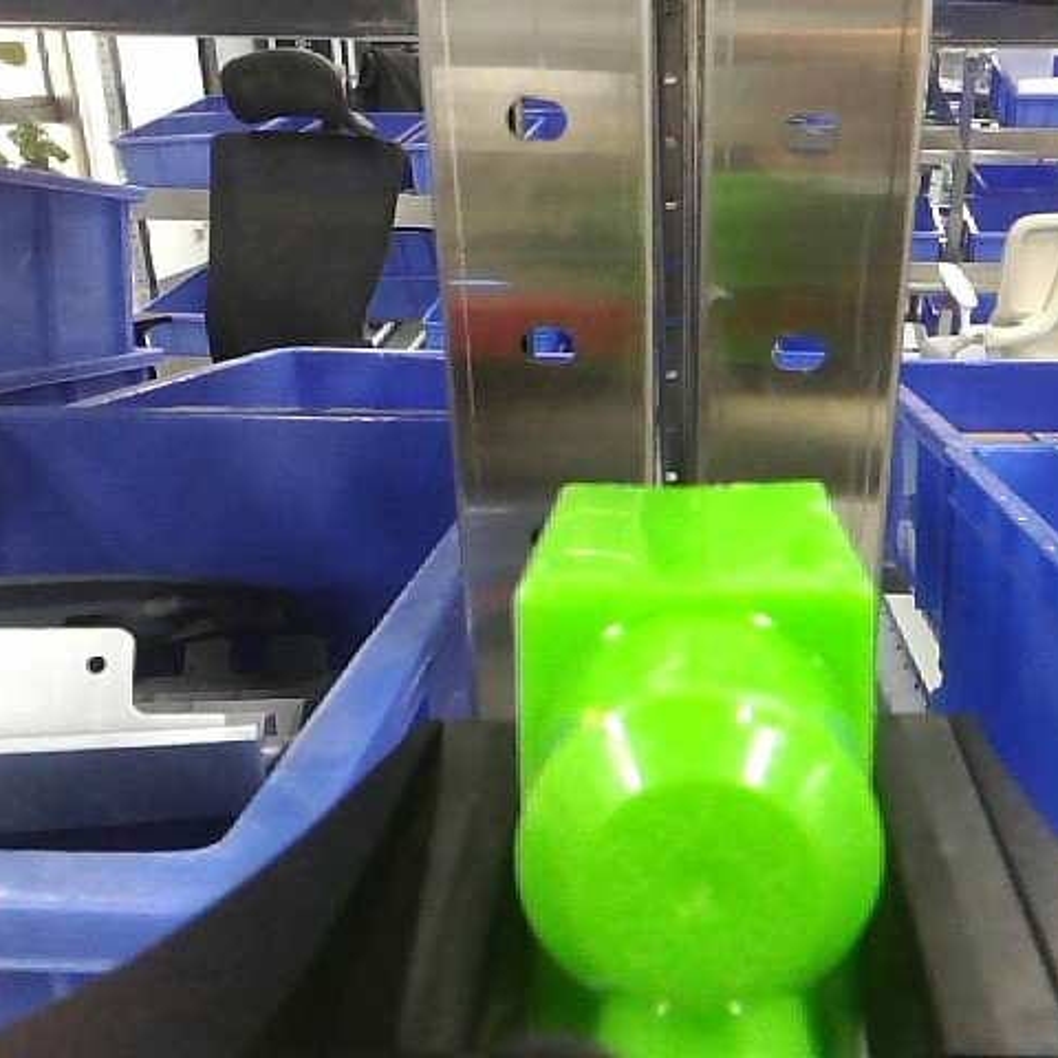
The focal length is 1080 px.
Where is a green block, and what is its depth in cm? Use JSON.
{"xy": [704, 832], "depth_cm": 8.2}
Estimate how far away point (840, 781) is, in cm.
8.5
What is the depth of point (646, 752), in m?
0.082
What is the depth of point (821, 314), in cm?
25.1
